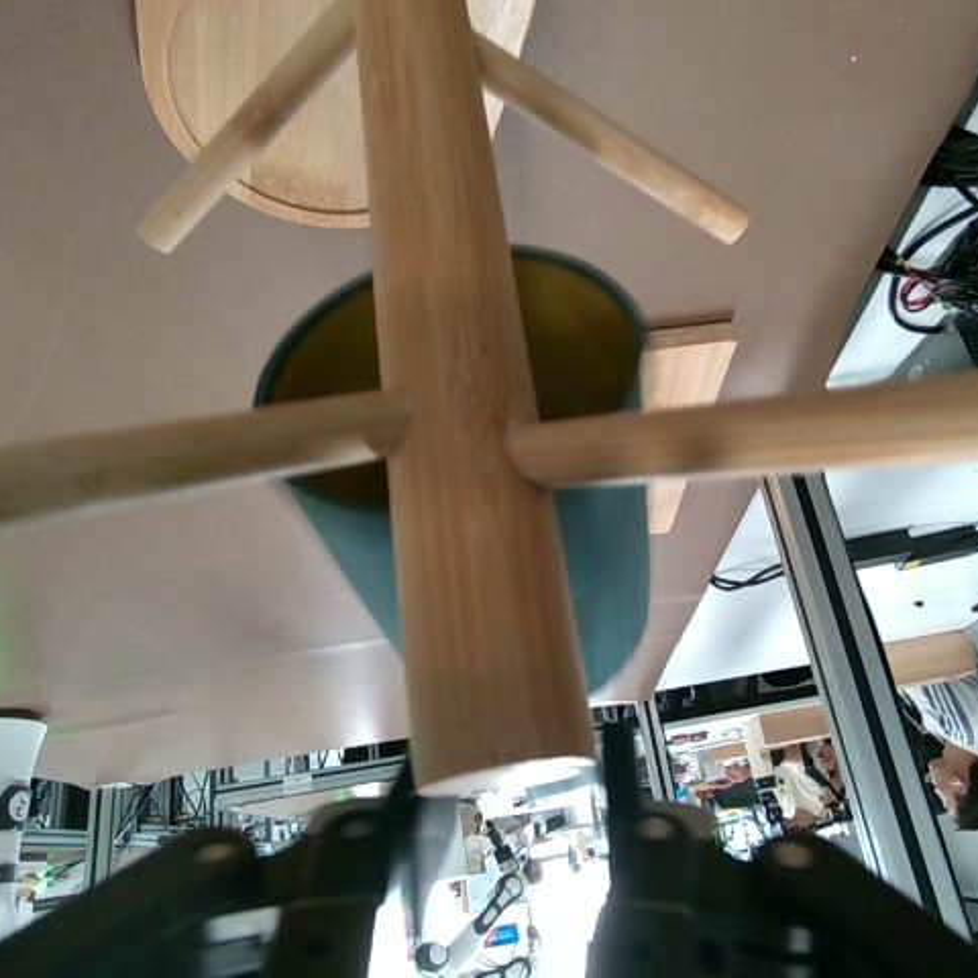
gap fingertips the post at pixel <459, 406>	9.0 cm
